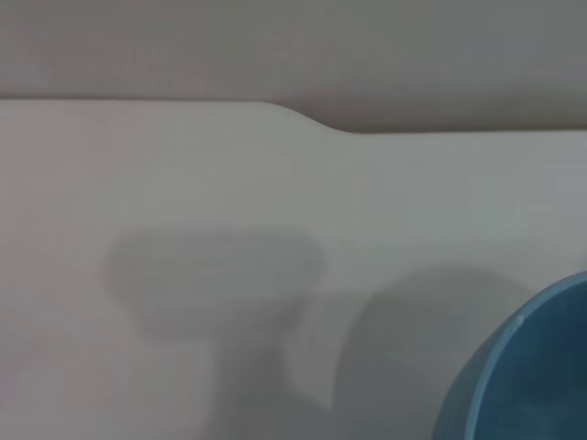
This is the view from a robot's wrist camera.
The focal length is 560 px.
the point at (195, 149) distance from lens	30.2 cm
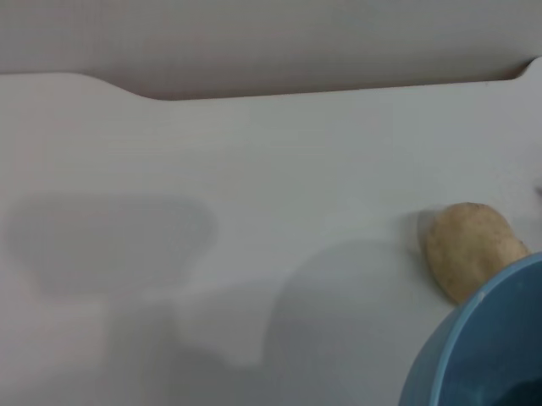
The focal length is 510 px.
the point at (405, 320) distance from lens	30.4 cm
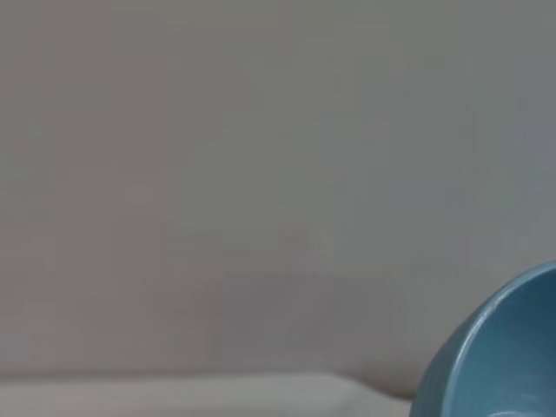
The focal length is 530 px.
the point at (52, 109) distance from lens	25.9 cm
